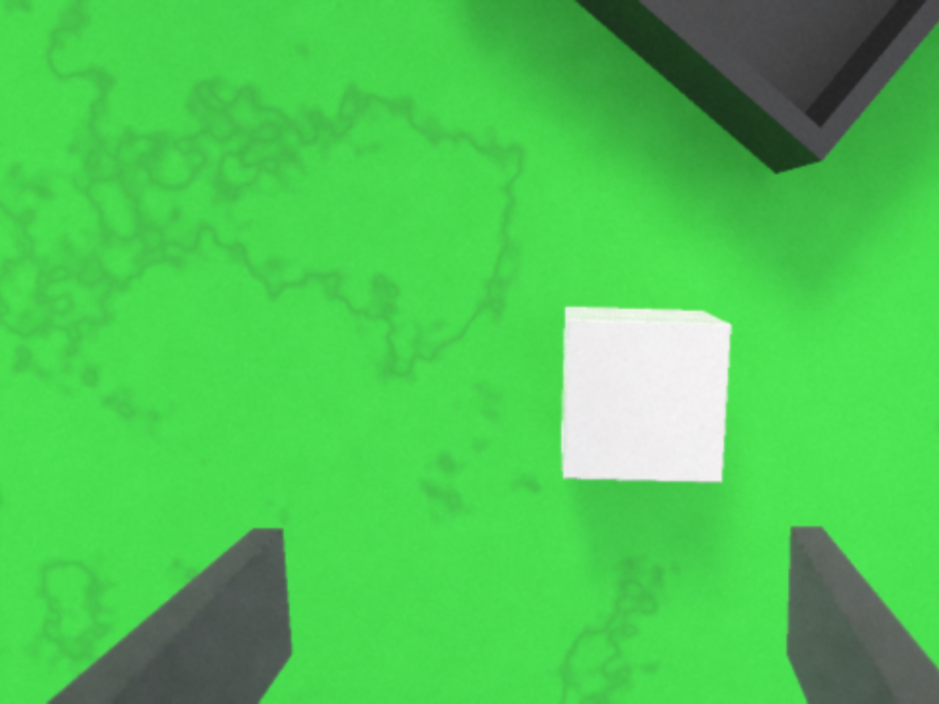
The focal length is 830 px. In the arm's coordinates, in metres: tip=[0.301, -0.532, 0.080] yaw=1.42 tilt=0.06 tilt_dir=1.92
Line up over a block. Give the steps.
Block: pixel (644, 394)
Where the gripper would land: (541, 452)
Gap right in the image ≈ 0.023 m
Gap up in the image ≈ 0.022 m
Image right, in the arm's axes = (cos(yaw), sin(yaw)) = (cos(1.42), sin(1.42)) = (0.150, 0.989)
Image up, in the arm's axes = (-sin(yaw), cos(yaw)) = (-0.989, 0.150)
Move = gap right × image right + gap up × image up = 0.023 × (0.150, 0.989) + 0.022 × (-0.989, 0.150) = (-0.018, 0.026) m
Goal = tip + move = (0.301, -0.532) + (-0.018, 0.026) = (0.283, -0.506) m
Distance to move = √((-0.018)² + 0.026²) = 0.032 m
Lined up before the move (within 0.02 m)? 0.032 ≥ 0.02, so no
